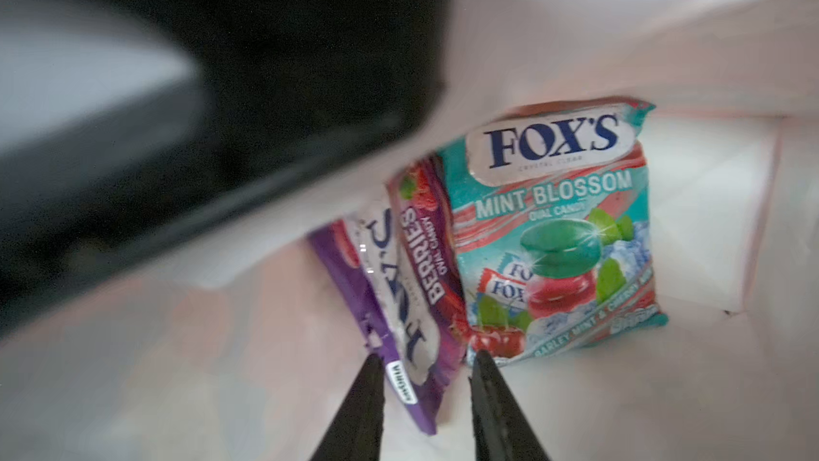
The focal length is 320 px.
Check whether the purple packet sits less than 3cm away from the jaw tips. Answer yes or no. No.
